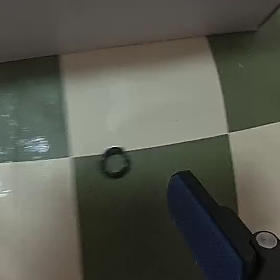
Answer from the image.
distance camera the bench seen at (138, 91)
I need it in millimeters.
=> About 147 mm.
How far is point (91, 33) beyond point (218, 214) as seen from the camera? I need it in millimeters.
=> About 31 mm.
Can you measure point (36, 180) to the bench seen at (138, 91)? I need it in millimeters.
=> About 61 mm.
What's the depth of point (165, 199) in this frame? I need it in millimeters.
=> About 143 mm.
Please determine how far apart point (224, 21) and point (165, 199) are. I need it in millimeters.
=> About 87 mm.
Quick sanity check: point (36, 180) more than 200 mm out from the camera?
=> Nope.
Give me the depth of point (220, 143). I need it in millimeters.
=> About 151 mm.
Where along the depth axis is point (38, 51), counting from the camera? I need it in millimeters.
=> About 134 mm.
